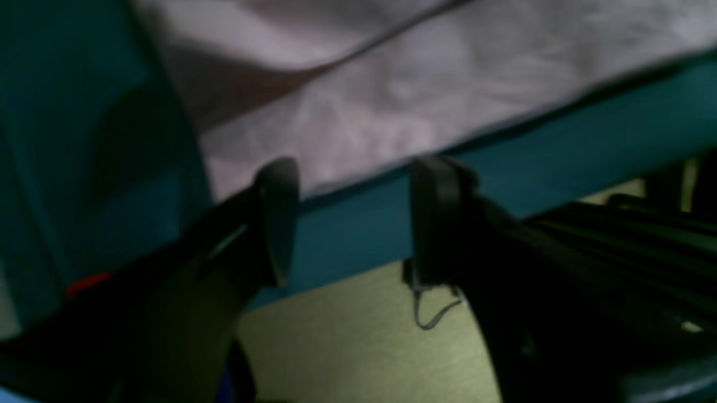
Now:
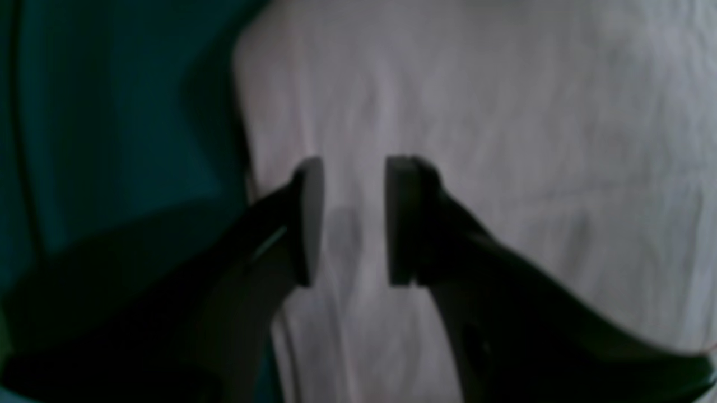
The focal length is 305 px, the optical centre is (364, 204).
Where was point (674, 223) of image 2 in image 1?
out of view
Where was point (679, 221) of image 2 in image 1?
out of view
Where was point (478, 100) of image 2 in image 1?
out of view
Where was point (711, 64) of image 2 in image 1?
out of view
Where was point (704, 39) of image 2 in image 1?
out of view
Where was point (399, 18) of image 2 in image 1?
out of view
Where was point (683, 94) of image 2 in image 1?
out of view
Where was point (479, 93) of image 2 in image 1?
out of view
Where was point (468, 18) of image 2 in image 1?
out of view
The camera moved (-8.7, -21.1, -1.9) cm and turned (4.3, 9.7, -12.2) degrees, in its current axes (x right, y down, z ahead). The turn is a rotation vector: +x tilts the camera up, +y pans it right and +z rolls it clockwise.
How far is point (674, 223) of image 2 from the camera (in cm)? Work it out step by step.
Match in image 1: out of view, so can't triangulate
Depth by eye ≈ 18.4 cm
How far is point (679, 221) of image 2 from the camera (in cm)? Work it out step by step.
Match in image 1: out of view, so can't triangulate
Depth by eye ≈ 18.5 cm
